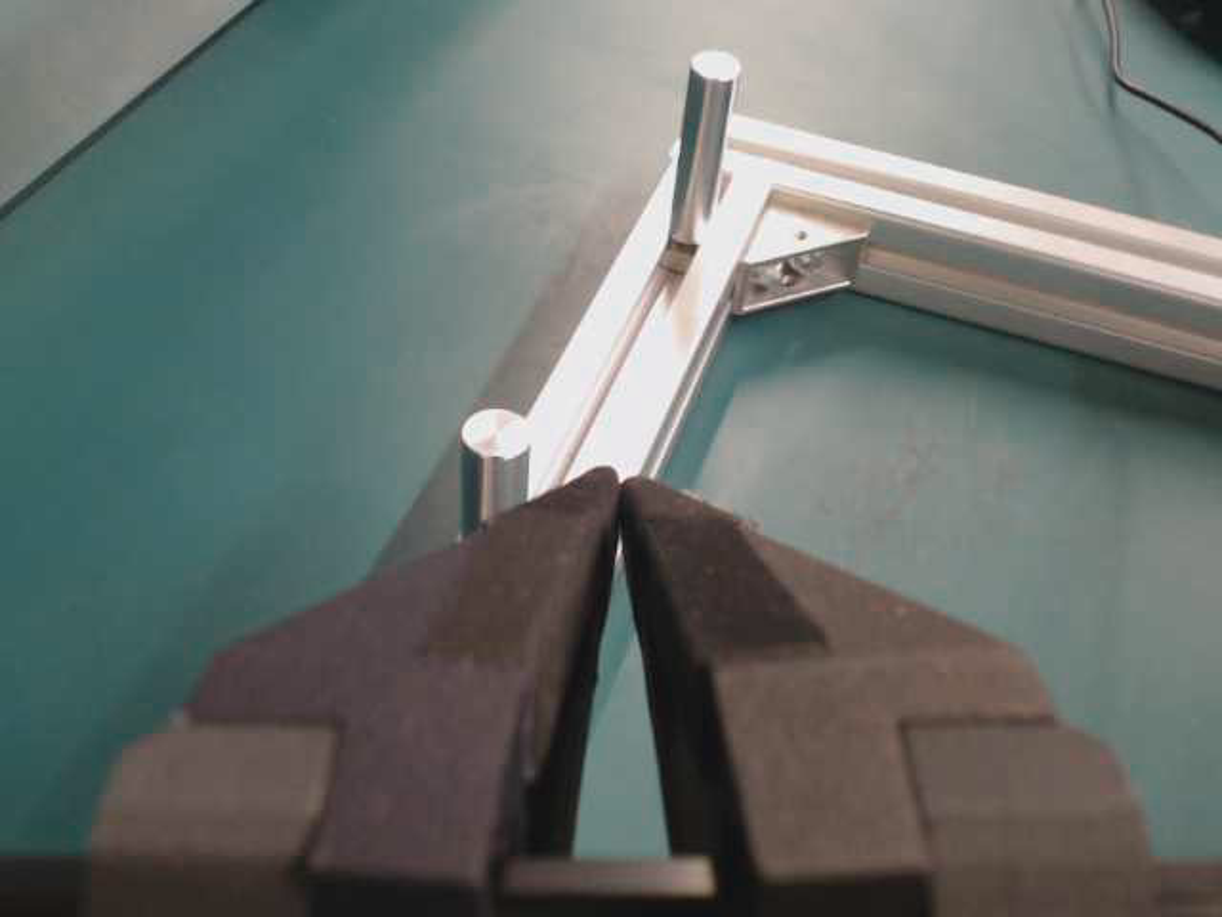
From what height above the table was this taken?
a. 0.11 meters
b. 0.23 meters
b
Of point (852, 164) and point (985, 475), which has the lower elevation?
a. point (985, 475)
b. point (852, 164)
a
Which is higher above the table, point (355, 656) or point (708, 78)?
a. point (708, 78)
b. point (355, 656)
b
